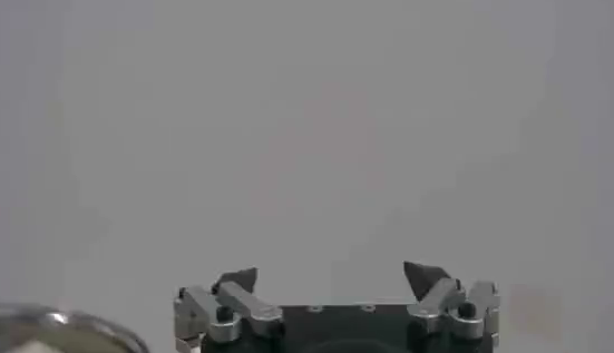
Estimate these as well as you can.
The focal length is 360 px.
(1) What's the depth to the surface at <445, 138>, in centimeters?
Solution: 52.1 cm.
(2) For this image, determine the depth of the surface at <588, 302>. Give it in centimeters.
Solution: 46.7 cm.
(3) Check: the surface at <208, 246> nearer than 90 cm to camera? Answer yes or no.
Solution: Yes.
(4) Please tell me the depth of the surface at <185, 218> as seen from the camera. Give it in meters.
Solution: 0.536 m.
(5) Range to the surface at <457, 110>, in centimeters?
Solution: 51.6 cm.
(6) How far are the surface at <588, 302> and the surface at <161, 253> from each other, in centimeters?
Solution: 60.2 cm.
